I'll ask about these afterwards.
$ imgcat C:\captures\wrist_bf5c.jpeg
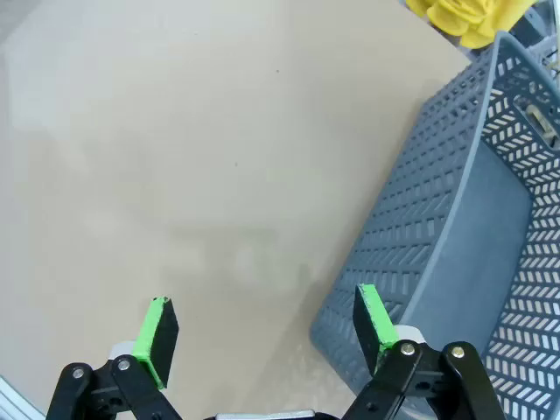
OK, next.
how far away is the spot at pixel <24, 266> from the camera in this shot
205 millimeters
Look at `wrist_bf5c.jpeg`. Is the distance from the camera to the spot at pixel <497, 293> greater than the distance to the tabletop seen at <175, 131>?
yep
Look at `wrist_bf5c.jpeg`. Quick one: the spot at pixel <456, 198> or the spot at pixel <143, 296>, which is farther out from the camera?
the spot at pixel <143, 296>
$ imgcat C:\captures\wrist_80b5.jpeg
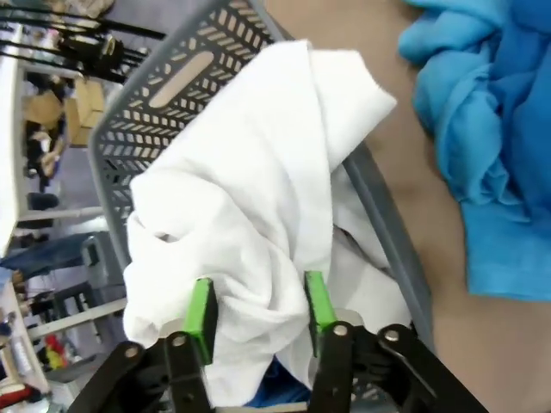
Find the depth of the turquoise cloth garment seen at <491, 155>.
165 millimeters
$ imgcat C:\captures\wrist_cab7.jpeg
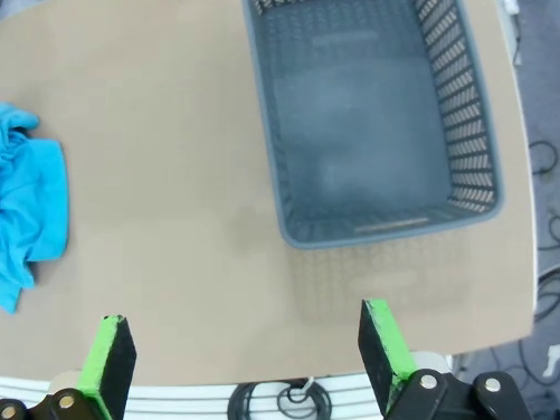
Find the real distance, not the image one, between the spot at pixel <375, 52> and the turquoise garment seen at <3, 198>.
540 millimeters
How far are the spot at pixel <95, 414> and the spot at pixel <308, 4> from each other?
508 millimeters
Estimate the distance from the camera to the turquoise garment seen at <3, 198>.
478 millimeters
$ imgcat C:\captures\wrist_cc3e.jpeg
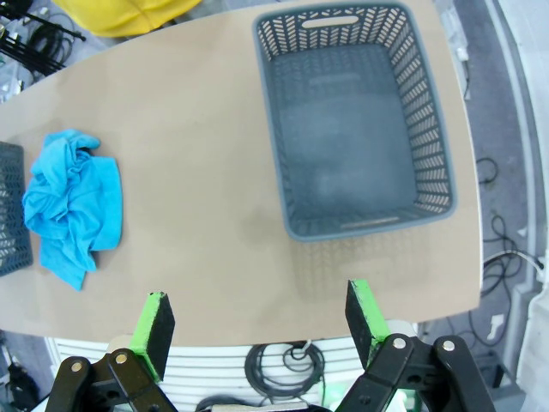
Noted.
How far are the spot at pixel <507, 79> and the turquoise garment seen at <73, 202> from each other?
1896 millimeters
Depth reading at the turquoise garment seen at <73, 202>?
489 millimeters
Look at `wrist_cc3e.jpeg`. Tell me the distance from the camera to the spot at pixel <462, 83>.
1246 millimeters
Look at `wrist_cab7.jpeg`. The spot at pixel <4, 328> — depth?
529 millimeters
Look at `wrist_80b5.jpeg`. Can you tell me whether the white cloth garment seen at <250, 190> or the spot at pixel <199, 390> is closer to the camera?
the spot at pixel <199, 390>
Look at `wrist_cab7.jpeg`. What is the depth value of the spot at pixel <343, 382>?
647 millimeters
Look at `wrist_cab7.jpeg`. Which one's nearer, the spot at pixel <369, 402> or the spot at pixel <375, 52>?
the spot at pixel <375, 52>
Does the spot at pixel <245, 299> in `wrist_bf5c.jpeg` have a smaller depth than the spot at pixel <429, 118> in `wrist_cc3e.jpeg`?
yep
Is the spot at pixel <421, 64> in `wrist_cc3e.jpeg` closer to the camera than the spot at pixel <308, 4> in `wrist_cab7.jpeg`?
yep
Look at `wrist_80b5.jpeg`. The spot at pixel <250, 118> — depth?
156 millimeters
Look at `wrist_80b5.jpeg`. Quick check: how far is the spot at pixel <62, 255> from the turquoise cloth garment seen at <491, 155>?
2195 millimeters
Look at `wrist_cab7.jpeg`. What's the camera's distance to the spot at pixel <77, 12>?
495 millimeters
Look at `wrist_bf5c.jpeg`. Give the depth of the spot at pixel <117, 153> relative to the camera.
234 millimeters
